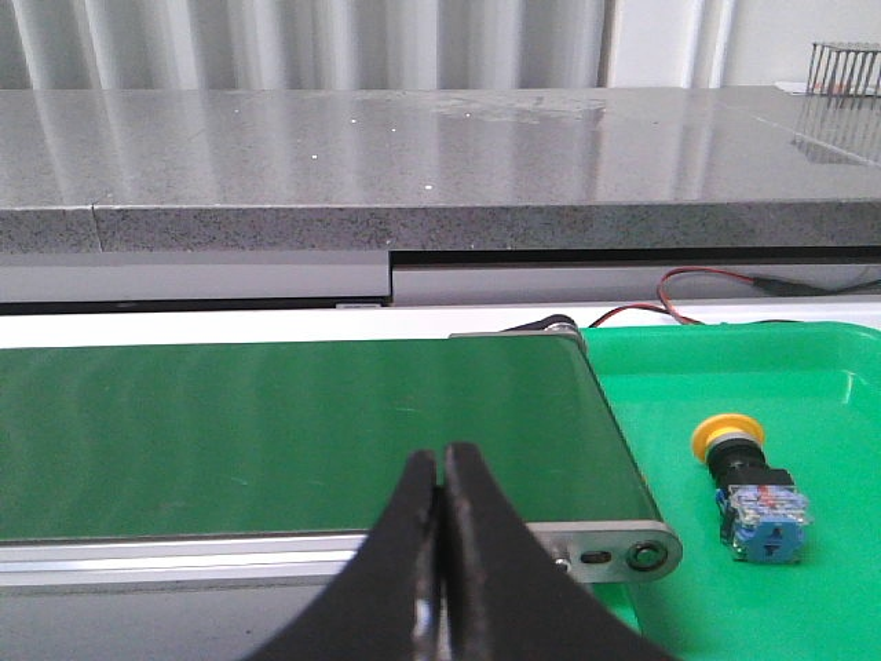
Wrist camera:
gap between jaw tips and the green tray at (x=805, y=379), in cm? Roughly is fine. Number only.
44
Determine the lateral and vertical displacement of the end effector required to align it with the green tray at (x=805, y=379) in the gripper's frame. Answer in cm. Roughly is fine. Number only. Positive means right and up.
[25, -14]
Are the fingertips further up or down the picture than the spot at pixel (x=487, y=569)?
up
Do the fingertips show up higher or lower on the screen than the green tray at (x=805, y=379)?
lower
